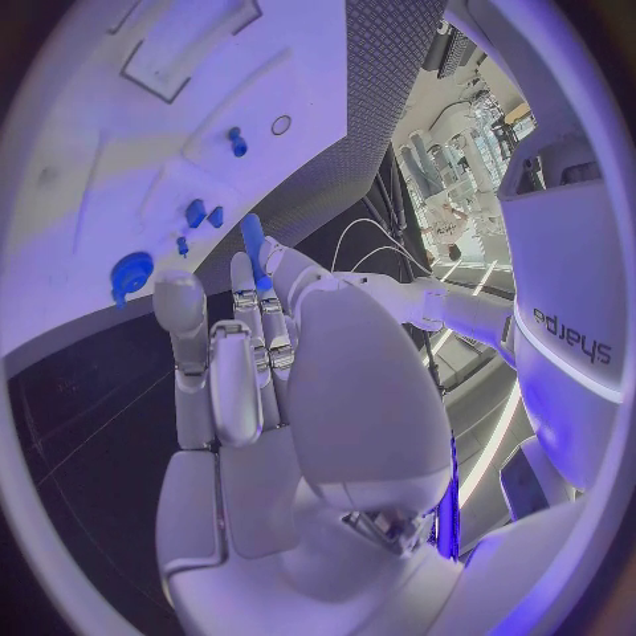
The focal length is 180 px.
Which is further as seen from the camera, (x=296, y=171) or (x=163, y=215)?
(x=296, y=171)

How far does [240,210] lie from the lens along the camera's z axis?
246 millimetres

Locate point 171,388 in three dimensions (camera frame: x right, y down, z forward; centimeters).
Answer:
(-65.2, 26.6, 65.4)

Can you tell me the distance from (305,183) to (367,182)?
0.274m

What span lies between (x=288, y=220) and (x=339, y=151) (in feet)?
0.652

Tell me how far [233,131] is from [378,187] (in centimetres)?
79.2

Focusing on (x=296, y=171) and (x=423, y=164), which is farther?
(x=423, y=164)

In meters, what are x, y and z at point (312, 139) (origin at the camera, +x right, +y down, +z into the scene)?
(0.000, -0.188, 0.191)

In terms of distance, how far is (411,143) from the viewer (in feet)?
6.310

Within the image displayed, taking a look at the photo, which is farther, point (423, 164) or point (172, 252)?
point (423, 164)

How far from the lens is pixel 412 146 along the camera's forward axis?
193.4cm

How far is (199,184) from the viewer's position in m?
0.145

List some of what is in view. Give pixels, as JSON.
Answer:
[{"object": "small blue peg", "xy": [253, 239]}]

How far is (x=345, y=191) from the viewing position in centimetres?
45.1

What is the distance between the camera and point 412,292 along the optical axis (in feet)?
1.364

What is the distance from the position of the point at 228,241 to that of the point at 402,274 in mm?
646

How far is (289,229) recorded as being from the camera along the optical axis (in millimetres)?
487

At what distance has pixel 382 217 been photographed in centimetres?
67.0
